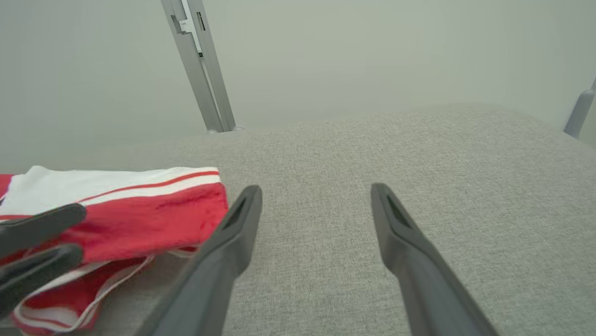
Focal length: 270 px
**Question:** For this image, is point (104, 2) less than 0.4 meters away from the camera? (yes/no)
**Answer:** No

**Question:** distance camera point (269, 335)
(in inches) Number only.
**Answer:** 6.2

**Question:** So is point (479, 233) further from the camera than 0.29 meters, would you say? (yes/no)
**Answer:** No

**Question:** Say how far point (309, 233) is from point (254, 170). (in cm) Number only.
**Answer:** 10.9

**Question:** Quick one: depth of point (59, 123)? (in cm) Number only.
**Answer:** 68.8

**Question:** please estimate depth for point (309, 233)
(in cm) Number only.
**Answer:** 21.3

